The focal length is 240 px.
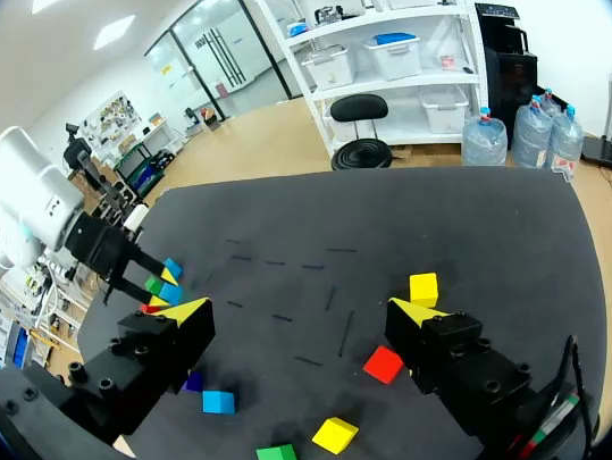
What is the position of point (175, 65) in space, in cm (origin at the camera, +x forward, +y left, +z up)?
(315.5, 243.1, 299.7)

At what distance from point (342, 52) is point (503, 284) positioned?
1404 mm

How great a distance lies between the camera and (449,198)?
0.321 metres

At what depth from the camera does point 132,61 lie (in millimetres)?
2940

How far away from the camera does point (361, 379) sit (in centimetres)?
22.0

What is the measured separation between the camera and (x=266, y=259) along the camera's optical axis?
38.9 cm

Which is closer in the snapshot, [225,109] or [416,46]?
[416,46]

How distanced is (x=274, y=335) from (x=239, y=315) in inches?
2.83

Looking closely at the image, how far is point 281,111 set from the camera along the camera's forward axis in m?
3.144

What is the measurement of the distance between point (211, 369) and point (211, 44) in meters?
4.187

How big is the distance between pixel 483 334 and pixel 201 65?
14.940 feet

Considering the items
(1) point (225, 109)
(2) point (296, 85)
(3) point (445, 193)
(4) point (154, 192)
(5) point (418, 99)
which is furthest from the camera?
(1) point (225, 109)

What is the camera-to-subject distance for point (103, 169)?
109.34 inches

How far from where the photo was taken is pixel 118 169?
326.7 cm

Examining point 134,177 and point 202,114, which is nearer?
point 134,177

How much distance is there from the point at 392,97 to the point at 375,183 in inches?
64.97

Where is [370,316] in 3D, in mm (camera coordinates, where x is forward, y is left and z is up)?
(265, -76, -103)

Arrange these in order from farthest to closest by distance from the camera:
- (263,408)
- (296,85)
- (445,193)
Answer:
(296,85) → (445,193) → (263,408)

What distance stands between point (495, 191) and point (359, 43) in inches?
64.06

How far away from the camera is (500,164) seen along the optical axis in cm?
87.8

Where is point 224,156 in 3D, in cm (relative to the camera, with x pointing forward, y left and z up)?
(287.6, 106.0, 94.6)

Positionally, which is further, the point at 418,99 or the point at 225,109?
the point at 225,109

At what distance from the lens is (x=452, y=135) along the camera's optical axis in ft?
4.085
